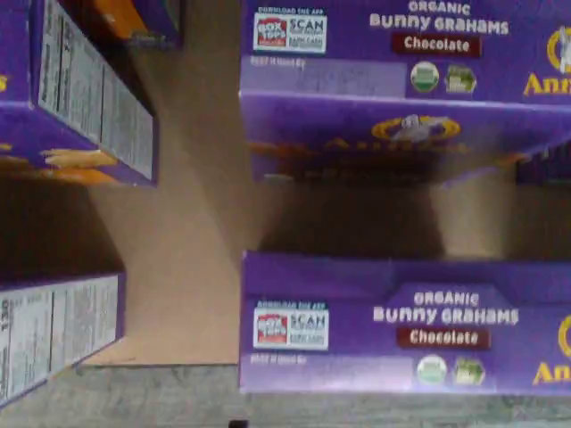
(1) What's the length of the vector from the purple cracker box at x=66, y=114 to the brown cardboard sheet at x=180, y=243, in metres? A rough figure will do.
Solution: 0.18 m.
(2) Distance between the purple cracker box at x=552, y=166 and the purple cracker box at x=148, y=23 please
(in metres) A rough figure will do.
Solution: 0.28 m.
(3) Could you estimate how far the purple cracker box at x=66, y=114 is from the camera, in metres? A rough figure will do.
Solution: 0.21 m.
